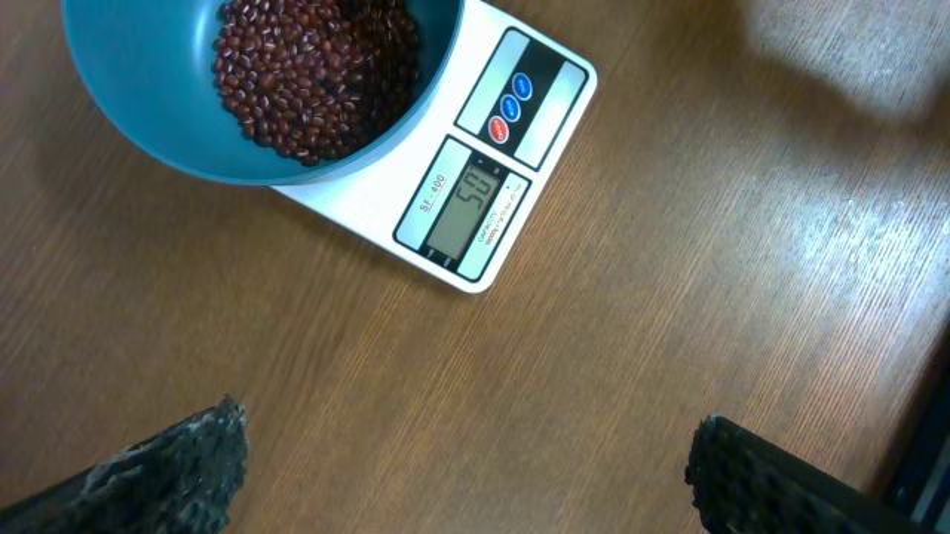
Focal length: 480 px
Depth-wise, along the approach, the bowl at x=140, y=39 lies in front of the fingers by 0.18 m.
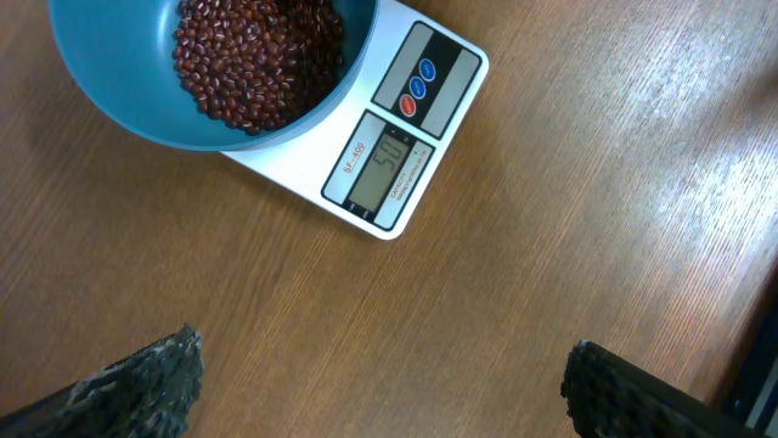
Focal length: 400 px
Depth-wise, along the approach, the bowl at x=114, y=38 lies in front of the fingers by 0.18 m.
